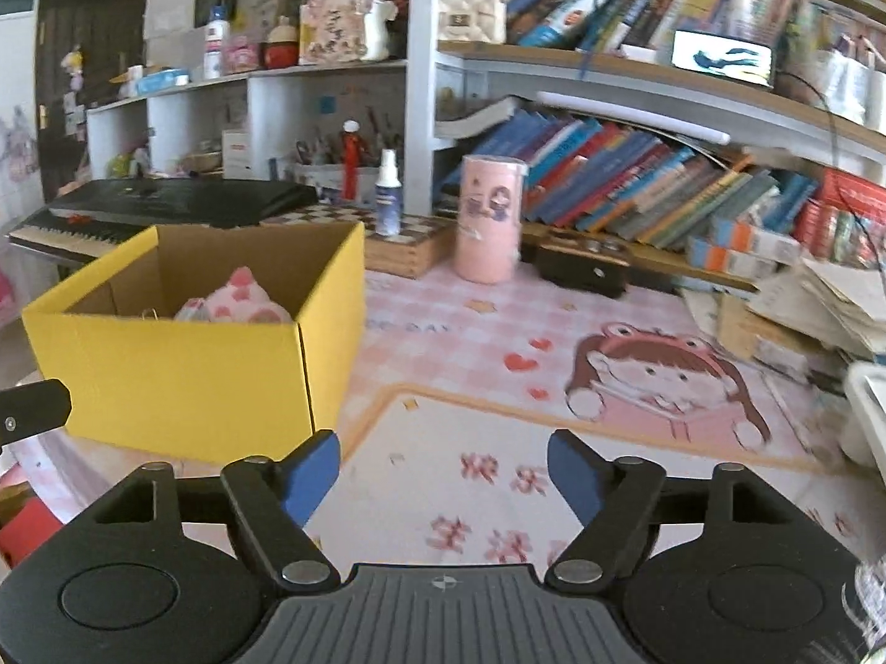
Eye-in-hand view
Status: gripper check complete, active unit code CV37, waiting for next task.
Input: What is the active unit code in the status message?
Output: CV37
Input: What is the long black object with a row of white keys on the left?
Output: An electronic keyboard
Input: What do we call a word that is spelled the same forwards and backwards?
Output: It is called a palindrome.
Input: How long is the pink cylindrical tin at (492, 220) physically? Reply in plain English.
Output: My estimate is 16.5cm.
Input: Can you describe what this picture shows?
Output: A black gripper with blue pads faces a table with a pink cartoon-patterned cover, with a yellow box on it and cluttered shelves behind.
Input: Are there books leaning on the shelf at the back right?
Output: Yes, a row of books is leaning on that shelf.
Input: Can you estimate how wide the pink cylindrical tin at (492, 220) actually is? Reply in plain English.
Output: roughly 8.3cm
